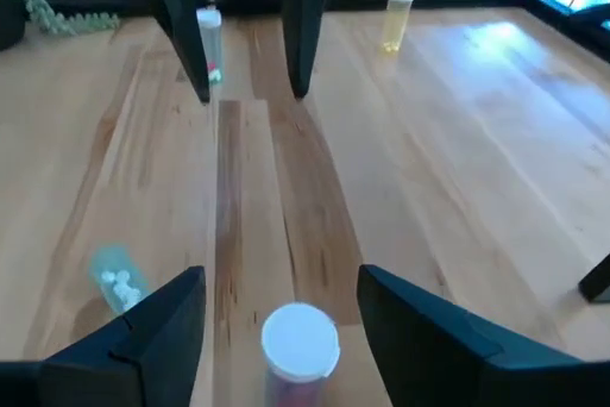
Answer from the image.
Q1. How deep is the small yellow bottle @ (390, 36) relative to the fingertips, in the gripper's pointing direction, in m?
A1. 0.36 m.

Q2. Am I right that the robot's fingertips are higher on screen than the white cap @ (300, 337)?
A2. Yes.

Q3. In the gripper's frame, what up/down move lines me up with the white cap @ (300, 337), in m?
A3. Down 0.03 m.

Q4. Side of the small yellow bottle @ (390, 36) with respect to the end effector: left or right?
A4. Right.

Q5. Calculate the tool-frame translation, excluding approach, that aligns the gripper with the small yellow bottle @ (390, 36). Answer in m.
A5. Right 0.14 m / up 0.09 m.

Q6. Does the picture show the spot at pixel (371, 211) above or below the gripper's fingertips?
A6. Above.

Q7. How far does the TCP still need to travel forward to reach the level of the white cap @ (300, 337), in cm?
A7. 1 cm.

